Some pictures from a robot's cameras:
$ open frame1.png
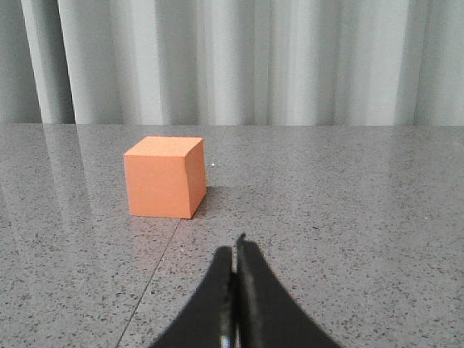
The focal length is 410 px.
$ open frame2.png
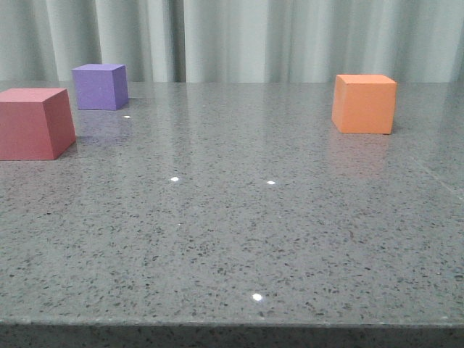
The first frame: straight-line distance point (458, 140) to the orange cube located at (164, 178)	45.5cm.
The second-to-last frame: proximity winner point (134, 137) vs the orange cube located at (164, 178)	The orange cube located at (164, 178).
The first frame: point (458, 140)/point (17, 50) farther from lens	Point (17, 50).
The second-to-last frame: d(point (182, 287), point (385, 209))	21.4cm.
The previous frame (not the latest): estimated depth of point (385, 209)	39.4cm.
